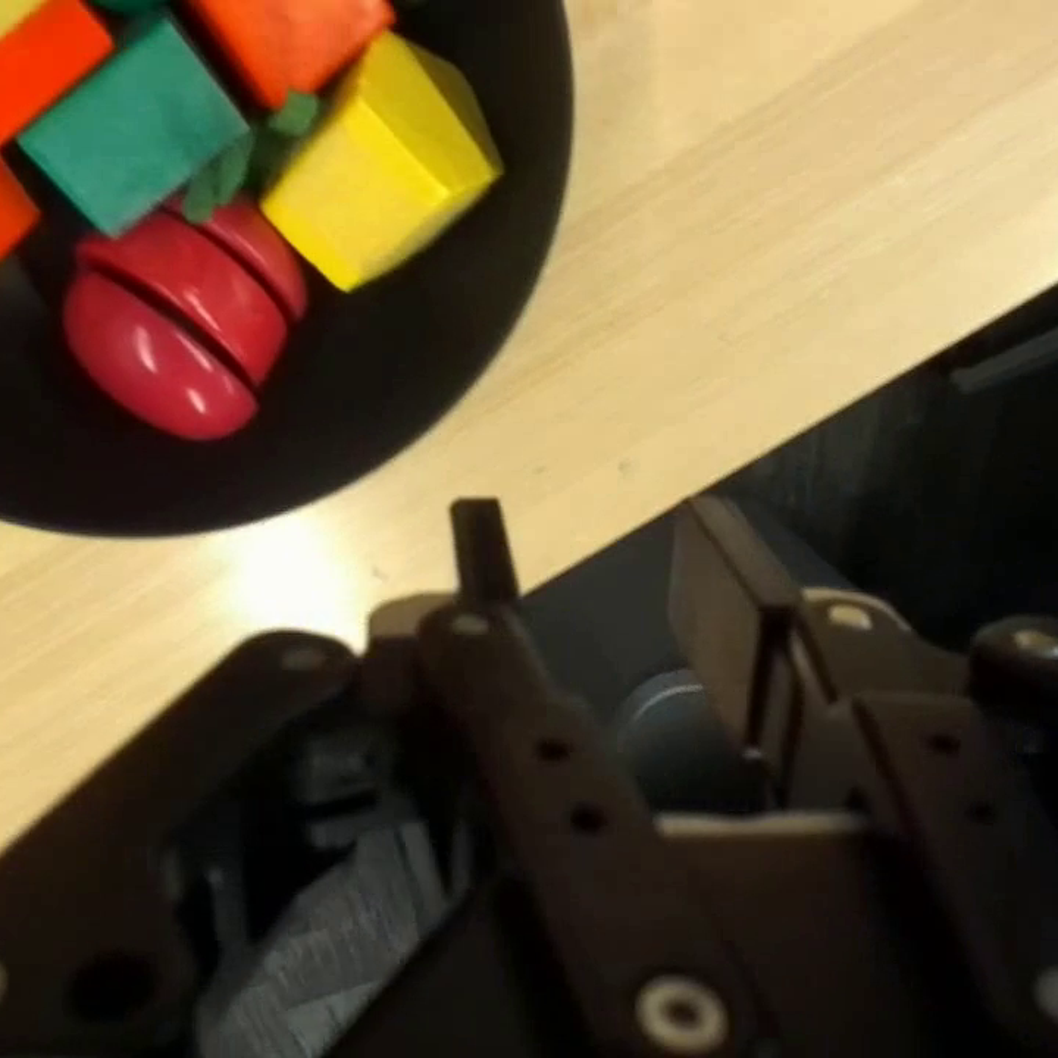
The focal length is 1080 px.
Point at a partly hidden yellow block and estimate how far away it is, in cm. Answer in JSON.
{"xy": [393, 166], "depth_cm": 21.7}
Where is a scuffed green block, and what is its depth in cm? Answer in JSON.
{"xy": [131, 134], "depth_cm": 22.0}
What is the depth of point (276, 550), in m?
0.352
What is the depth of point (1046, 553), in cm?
182.9
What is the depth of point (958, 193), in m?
0.339
